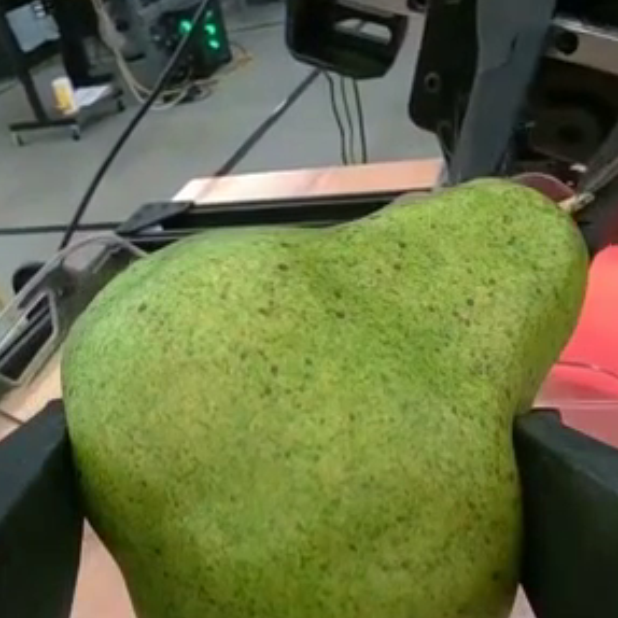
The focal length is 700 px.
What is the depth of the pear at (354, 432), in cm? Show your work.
Real size ≈ 5.7 cm
Edge pixels: (69, 432), (509, 432)
Size in the image = 509 - 69 = 440 px
Depth = focal length * real size / size in the image = 700 * 5.7 / 440 = 9.1 cm
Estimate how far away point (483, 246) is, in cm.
9.8
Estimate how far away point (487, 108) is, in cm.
15.0
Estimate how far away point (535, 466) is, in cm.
8.8
